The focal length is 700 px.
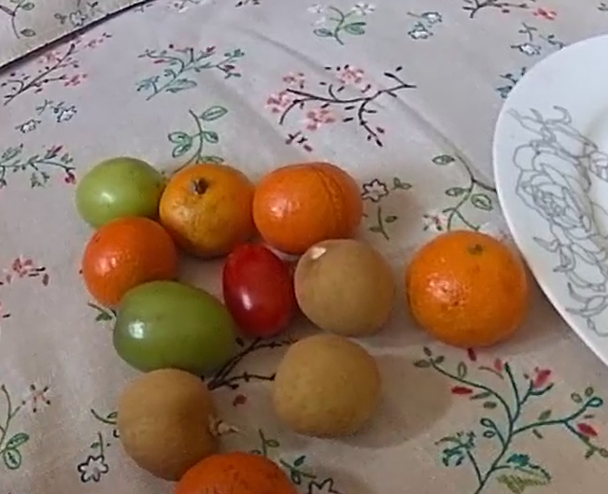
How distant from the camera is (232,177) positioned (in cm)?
22.2

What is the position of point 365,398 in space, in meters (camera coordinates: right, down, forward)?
(0.016, 0.038, 0.171)

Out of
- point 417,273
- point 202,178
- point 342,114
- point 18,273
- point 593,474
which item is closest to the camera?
point 593,474

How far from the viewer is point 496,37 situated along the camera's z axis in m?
0.30

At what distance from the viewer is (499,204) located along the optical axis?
8.96 inches

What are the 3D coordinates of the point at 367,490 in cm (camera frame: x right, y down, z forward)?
(1.7, 6.2, 17.2)

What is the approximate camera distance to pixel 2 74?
339 mm

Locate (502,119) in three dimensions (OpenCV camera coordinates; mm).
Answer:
(70, -46, 237)

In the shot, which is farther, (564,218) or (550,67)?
(550,67)

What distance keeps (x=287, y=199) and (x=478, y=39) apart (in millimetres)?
143

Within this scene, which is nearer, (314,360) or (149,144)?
(314,360)

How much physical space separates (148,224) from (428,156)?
101 mm

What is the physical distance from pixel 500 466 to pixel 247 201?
0.364ft

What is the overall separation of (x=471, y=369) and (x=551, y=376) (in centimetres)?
2.4

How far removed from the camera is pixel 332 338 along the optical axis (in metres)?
0.18

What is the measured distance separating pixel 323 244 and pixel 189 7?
0.20 metres

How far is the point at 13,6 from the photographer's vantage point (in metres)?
0.33

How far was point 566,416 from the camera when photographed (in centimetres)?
17.8

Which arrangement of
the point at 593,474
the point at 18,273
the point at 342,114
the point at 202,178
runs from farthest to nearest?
the point at 342,114 > the point at 18,273 > the point at 202,178 > the point at 593,474

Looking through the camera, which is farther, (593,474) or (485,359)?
(485,359)

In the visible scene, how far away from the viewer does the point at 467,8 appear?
31.1 centimetres

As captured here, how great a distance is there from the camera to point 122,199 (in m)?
0.23

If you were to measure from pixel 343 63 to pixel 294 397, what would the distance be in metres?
0.17
